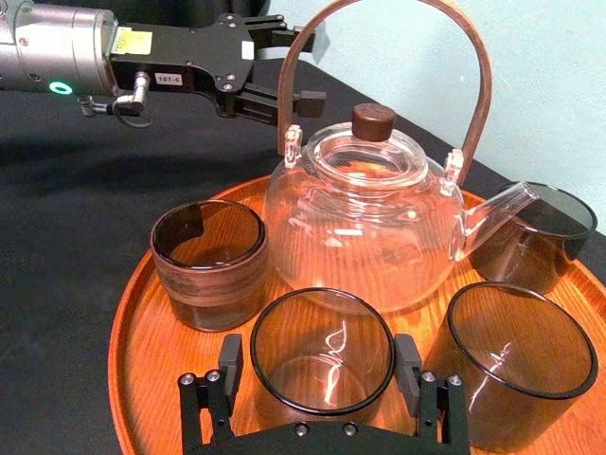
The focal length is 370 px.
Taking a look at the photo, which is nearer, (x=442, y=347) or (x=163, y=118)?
(x=442, y=347)

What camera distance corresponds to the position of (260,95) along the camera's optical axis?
0.261 meters

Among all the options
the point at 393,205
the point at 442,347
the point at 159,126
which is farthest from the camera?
the point at 159,126

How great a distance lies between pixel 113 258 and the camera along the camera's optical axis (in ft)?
0.966

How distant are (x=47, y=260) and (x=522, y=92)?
476 millimetres

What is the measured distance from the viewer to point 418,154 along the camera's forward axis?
0.240 m

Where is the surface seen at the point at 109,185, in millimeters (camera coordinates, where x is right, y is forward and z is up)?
(-199, 376, 49)

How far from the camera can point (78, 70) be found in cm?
24.5

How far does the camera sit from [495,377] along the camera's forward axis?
15.6cm

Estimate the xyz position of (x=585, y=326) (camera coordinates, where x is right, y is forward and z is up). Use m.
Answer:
(0.192, 0.253, -0.064)

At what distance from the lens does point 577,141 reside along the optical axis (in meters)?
0.356

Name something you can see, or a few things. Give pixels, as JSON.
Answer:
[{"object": "glass", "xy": [321, 354]}]

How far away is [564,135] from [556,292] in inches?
7.08

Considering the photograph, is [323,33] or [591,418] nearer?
[591,418]

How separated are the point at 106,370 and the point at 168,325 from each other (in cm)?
4.2

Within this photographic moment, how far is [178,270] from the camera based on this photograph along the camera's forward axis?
0.658 feet

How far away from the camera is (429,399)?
0.144m

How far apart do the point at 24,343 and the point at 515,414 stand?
0.913 ft
